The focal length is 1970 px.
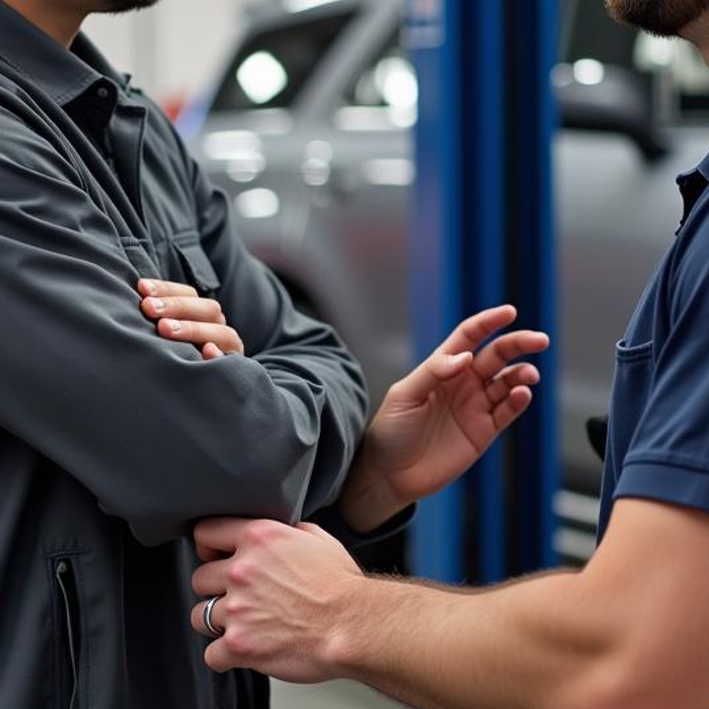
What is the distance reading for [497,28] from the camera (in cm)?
329

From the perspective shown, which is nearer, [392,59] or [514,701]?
[514,701]

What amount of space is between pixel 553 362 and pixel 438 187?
1.16ft

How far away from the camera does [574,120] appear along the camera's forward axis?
4707 mm

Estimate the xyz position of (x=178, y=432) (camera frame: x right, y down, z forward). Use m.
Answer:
(-0.15, 0.07, 1.70)

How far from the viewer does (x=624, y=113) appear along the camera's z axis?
4.63m

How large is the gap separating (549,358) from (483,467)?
8.6 inches

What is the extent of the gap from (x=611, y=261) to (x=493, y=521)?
5.55 feet

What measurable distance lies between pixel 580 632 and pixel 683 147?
11.7ft

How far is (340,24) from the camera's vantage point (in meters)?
6.49

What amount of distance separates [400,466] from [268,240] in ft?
14.4

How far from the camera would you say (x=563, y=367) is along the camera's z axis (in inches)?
203

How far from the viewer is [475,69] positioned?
3308 millimetres

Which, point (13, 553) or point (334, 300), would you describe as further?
point (334, 300)

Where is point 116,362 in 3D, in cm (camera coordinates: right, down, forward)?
(-20, 1, 169)

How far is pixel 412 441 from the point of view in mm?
2087

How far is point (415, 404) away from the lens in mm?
2085

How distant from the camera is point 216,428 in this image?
68.0 inches

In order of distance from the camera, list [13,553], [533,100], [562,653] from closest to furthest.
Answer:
1. [562,653]
2. [13,553]
3. [533,100]

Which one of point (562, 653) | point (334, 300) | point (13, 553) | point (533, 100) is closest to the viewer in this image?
point (562, 653)

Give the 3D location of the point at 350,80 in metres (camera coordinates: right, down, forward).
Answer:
(-0.01, -0.88, 6.29)

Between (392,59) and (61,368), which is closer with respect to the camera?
(61,368)

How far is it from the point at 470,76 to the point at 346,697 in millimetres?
2883
